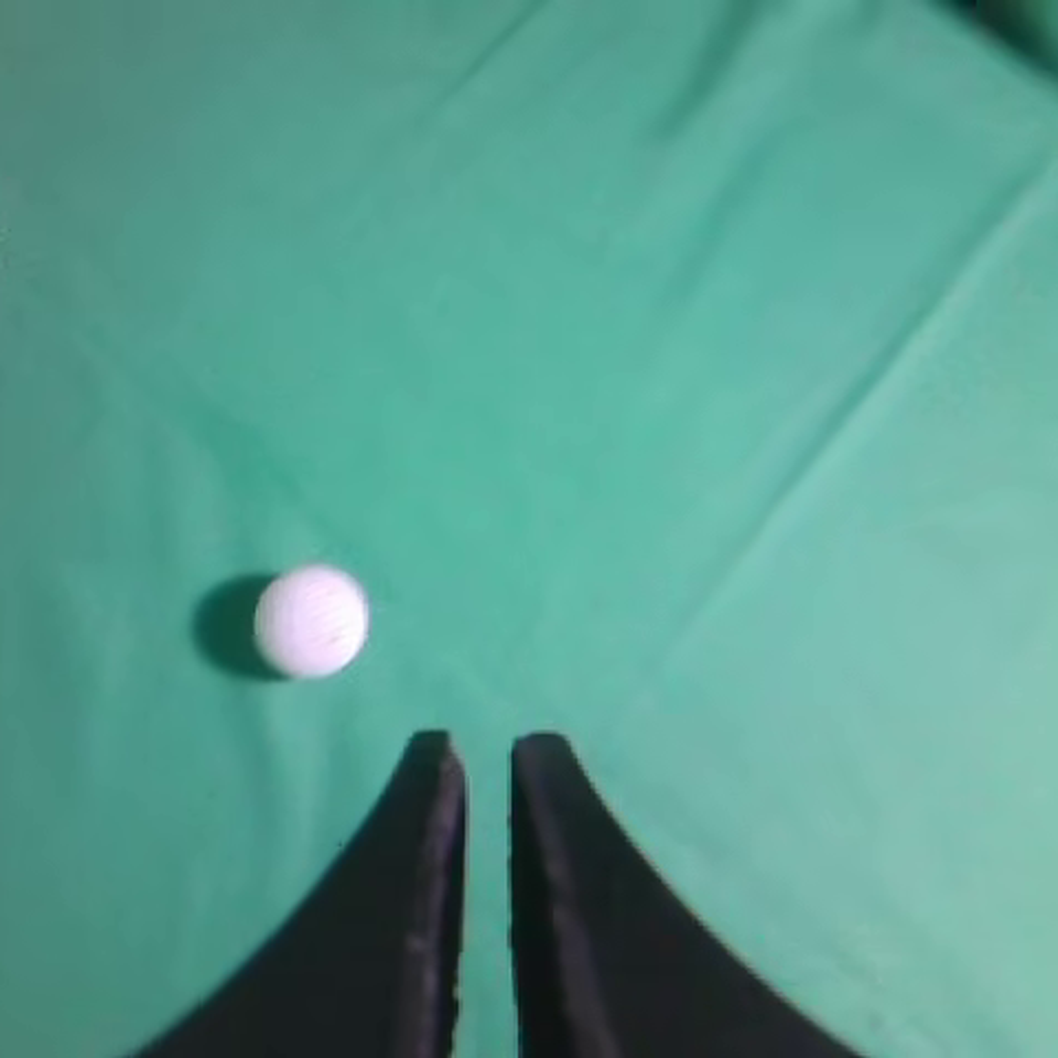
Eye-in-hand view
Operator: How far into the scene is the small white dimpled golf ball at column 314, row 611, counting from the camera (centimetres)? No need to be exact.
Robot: 39
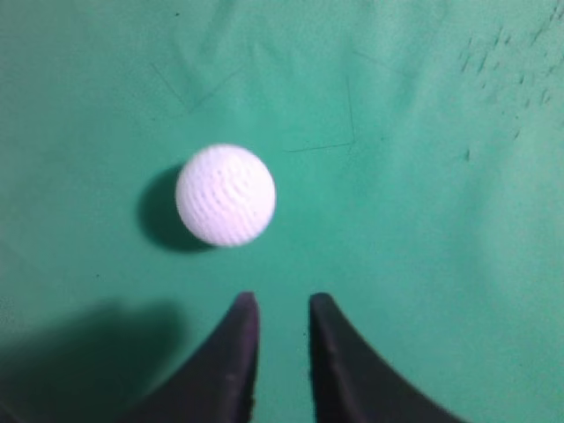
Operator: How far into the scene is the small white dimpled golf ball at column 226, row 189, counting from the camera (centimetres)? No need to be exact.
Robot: 15
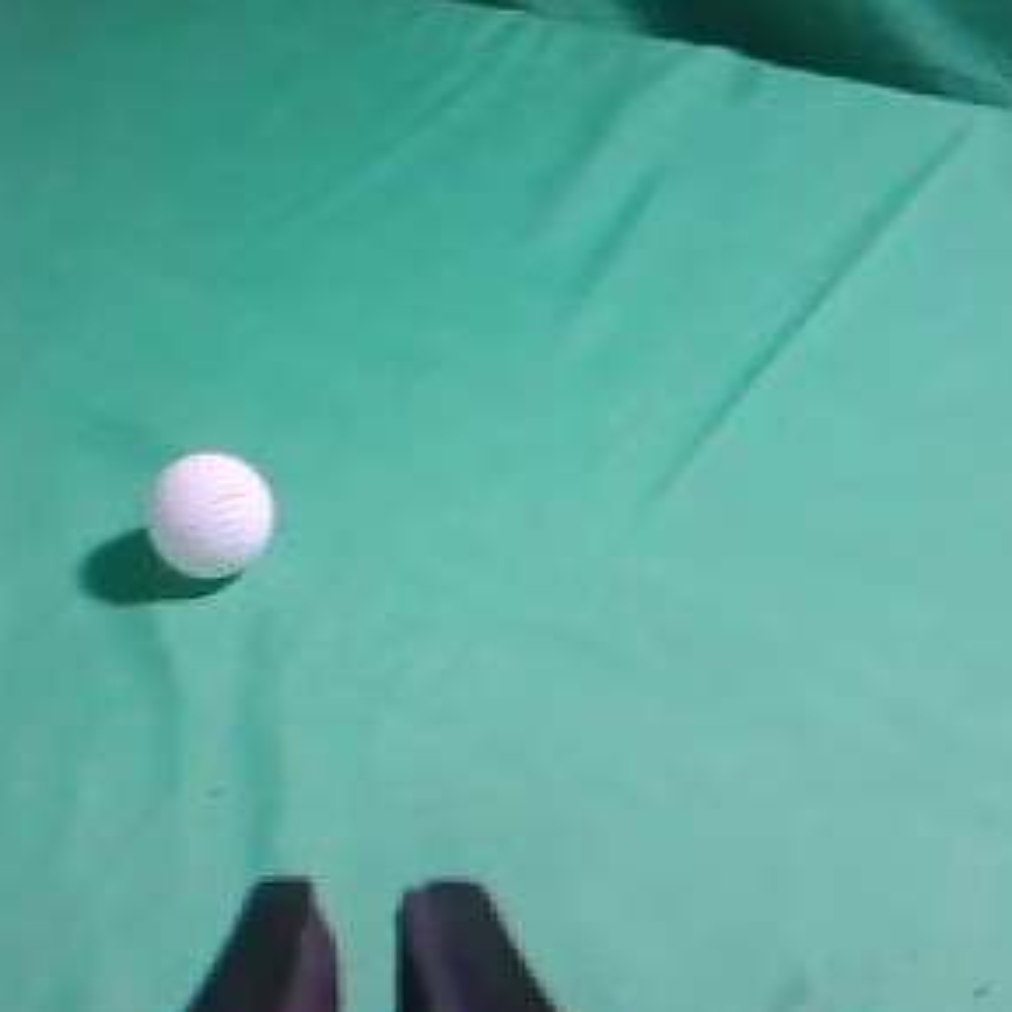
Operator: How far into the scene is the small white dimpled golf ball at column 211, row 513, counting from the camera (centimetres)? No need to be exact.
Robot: 53
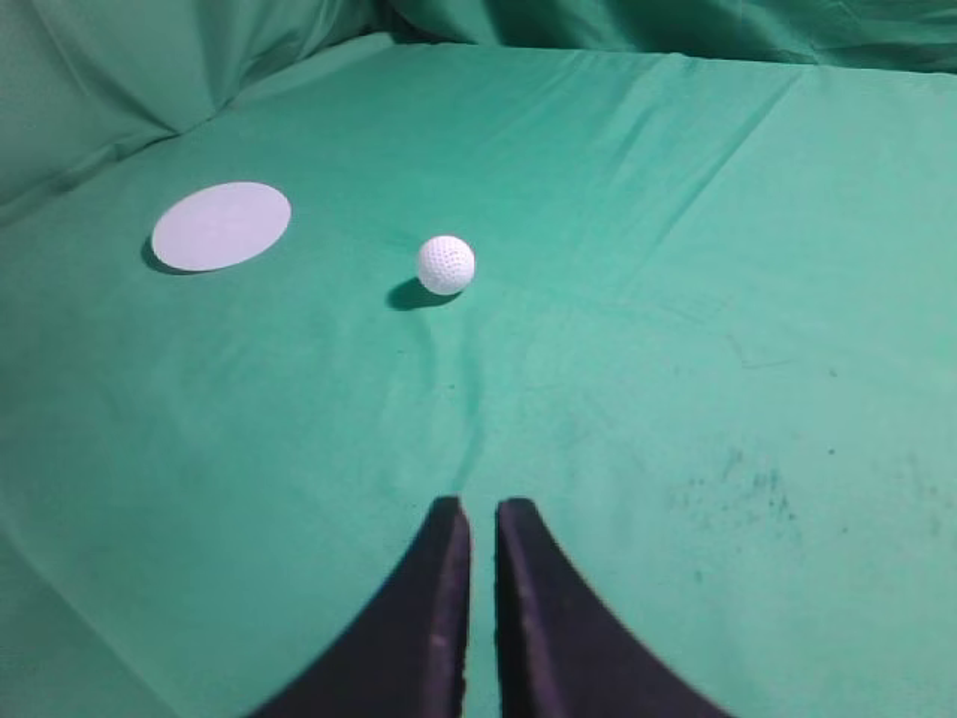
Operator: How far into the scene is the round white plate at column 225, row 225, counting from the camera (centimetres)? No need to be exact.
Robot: 64
